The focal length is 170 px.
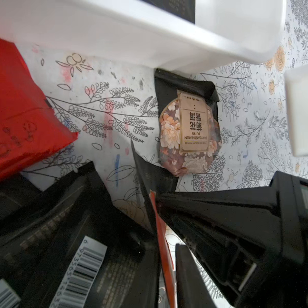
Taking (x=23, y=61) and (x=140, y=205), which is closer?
(x=23, y=61)

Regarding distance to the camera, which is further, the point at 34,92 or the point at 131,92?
the point at 131,92

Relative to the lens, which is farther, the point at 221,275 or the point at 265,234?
the point at 221,275

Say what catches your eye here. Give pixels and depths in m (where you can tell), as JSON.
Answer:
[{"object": "orange-labelled black tea bag", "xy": [157, 221]}, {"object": "box wall", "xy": [128, 31]}, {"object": "floral-labelled tea bag", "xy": [191, 133], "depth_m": 0.151}]

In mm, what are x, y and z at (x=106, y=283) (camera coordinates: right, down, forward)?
(-26, 67, 97)

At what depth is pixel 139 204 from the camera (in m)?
0.134

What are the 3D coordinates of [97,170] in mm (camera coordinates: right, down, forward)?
(-36, 10, 115)

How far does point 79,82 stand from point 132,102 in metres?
0.035

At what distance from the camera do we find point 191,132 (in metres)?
0.152

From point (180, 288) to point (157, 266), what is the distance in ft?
0.046

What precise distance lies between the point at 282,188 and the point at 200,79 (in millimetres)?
112

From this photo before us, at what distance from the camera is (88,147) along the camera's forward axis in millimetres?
112

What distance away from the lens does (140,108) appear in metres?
0.131

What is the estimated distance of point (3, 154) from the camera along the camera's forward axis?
0.071 m

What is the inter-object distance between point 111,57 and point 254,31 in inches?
4.38

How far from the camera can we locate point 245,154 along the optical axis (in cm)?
21.6

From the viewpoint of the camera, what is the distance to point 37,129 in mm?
82

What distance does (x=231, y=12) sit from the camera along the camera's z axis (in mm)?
145
